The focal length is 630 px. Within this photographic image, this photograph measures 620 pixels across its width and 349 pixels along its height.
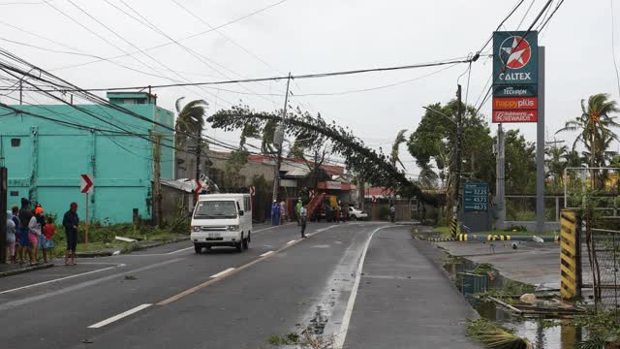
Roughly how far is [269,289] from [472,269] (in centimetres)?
837

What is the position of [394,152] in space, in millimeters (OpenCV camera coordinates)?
(8072, -2076, 59906)

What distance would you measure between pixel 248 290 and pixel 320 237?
63.4ft

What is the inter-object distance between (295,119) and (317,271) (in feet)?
96.3

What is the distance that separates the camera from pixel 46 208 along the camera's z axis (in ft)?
126

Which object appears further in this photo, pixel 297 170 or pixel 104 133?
pixel 297 170

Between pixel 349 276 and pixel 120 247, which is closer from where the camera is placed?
pixel 349 276

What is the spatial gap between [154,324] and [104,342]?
1.35 metres

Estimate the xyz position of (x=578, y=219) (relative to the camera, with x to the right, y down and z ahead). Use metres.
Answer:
(5.56, 0.93, 13.00)

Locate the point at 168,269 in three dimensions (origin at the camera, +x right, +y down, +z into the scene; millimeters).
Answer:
(-3934, 2645, 17438)

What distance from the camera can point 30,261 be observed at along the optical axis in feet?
62.9

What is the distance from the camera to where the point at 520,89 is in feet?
108

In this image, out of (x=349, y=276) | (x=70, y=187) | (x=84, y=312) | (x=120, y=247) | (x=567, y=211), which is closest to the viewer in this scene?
(x=84, y=312)

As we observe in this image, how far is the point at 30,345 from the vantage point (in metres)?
7.91

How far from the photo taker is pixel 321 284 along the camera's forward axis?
14.5 metres

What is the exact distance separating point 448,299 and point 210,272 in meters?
6.63

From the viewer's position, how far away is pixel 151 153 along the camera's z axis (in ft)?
127

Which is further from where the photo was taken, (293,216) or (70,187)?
(293,216)

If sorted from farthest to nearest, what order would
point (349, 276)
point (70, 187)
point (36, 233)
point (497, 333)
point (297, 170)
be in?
point (297, 170) → point (70, 187) → point (36, 233) → point (349, 276) → point (497, 333)

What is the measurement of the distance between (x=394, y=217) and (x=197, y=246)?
144 ft

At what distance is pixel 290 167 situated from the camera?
74.3m

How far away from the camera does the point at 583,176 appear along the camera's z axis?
60.1 feet

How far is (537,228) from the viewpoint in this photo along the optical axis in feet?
116
